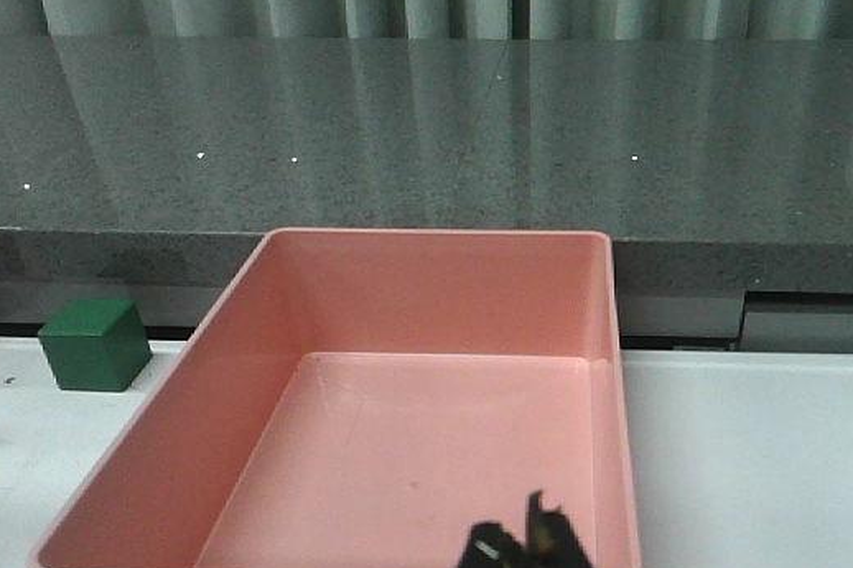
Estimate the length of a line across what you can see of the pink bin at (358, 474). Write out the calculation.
Actual size ≈ 23.8 cm
Edge pixels: (89, 474), (631, 474)
Apparent size = 631 - 89 = 542 px
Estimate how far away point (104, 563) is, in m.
0.362
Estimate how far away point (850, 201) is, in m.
0.628
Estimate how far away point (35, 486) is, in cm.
50.8
